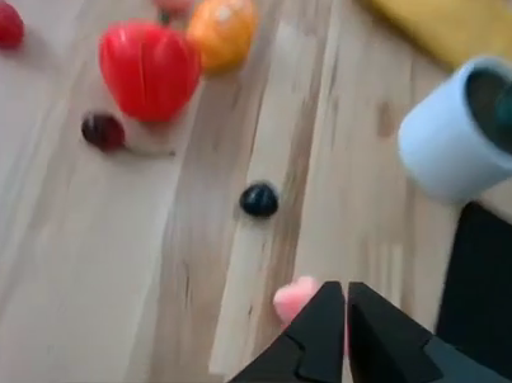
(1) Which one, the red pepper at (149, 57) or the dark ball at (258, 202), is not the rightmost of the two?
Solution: The red pepper
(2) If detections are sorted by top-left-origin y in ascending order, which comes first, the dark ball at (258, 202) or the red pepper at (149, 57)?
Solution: The red pepper
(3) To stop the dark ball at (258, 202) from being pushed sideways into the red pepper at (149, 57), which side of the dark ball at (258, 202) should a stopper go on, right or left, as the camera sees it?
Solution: Left
